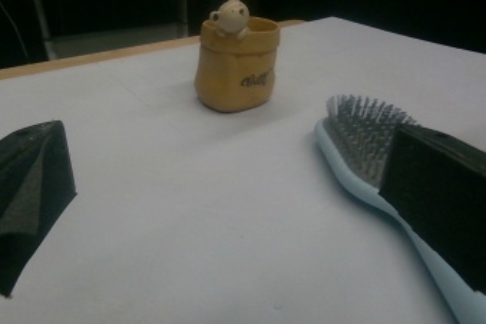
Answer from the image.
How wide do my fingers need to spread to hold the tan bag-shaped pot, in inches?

2.9 in

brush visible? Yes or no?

yes

